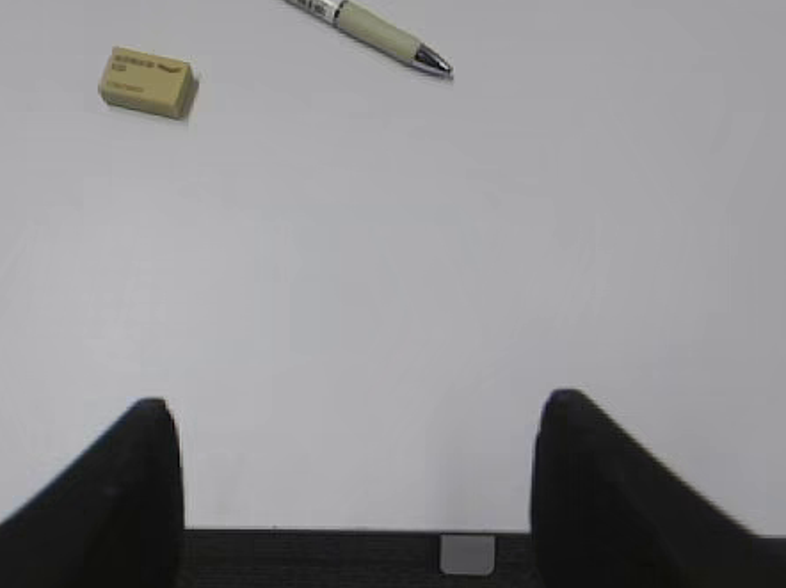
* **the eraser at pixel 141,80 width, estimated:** 0.023 metres
